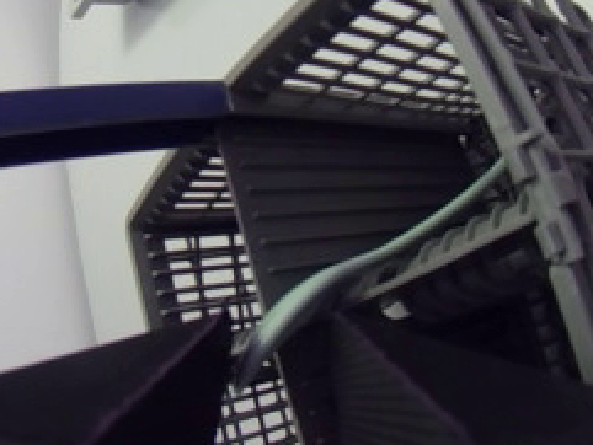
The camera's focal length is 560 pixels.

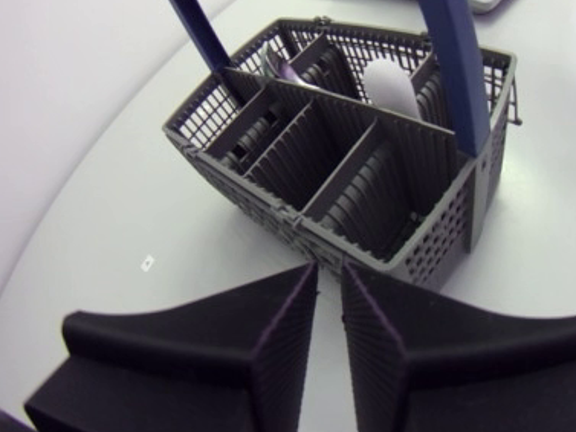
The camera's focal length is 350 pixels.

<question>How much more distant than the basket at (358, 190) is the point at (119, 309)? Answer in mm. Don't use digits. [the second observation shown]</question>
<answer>one hundred sixty-five millimetres</answer>
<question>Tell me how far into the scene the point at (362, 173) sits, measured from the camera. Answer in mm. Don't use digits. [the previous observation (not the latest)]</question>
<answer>one hundred sixty millimetres</answer>
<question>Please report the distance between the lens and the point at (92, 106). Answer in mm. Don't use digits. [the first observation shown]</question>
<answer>one hundred fourteen millimetres</answer>
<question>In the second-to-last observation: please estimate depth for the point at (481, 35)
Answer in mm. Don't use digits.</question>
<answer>eighty-eight millimetres</answer>
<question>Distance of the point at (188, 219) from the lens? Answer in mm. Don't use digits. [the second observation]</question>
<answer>three hundred seventy-three millimetres</answer>
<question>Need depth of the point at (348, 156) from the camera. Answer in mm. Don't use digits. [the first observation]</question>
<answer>one hundred sixty millimetres</answer>
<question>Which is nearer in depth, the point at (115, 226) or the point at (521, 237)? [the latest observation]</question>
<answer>the point at (521, 237)</answer>
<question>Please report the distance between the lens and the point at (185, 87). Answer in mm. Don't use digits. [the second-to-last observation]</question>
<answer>one hundred twenty-nine millimetres</answer>
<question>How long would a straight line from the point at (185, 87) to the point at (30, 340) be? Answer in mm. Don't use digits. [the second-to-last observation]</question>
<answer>five hundred seventy millimetres</answer>
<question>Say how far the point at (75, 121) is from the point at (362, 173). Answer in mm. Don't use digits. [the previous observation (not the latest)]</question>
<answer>eighty-three millimetres</answer>
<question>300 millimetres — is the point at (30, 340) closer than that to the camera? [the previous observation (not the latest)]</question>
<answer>nope</answer>
